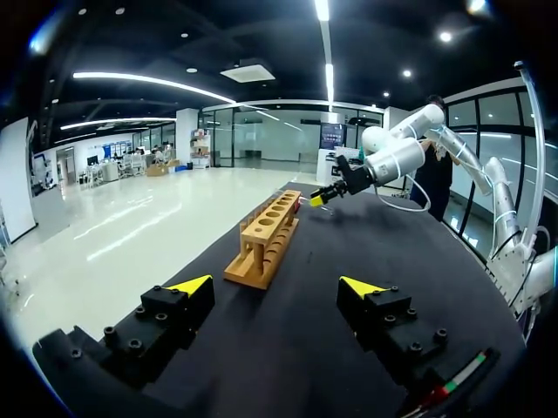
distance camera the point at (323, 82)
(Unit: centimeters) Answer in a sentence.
The distance between the lens and the point at (323, 82) is 364 cm.
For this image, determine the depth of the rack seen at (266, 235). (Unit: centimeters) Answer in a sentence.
The camera's distance to the rack seen at (266, 235) comes out to 24 cm.
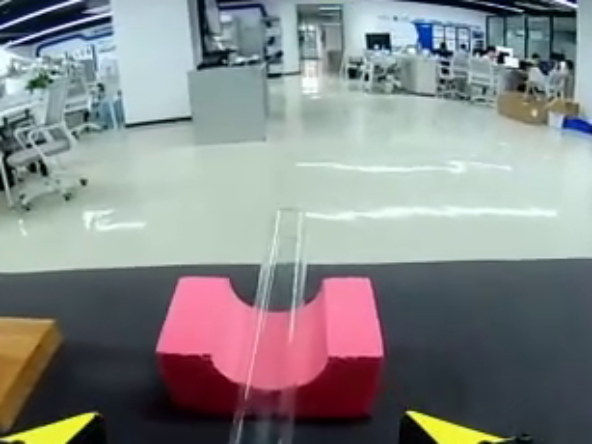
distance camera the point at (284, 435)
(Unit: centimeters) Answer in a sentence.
The distance between the lens and the point at (284, 435) is 14 cm.
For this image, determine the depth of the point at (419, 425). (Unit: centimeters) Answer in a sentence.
The camera's distance to the point at (419, 425) comes out to 9 cm.
